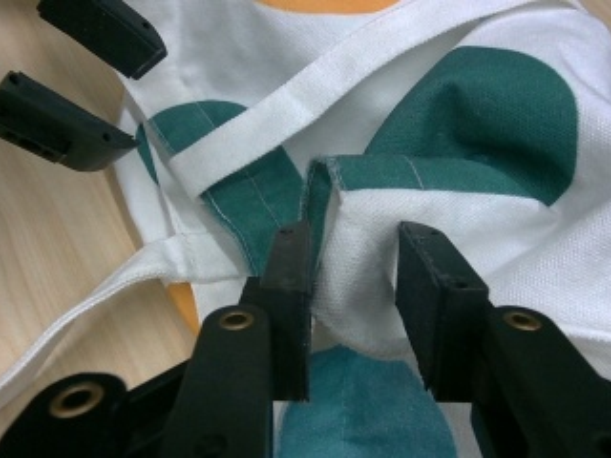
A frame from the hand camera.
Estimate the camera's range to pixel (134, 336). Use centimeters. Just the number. 17.1
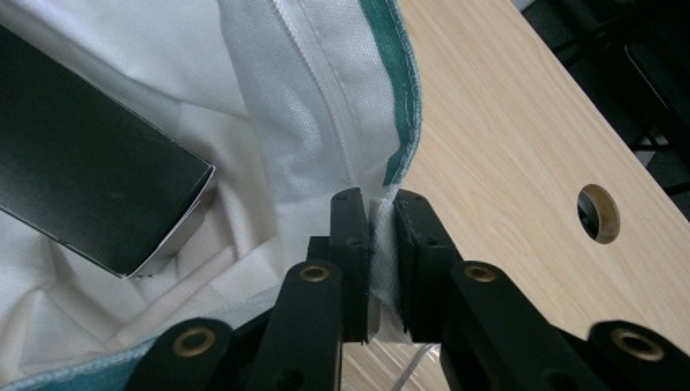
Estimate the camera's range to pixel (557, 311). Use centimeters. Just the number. 25.0
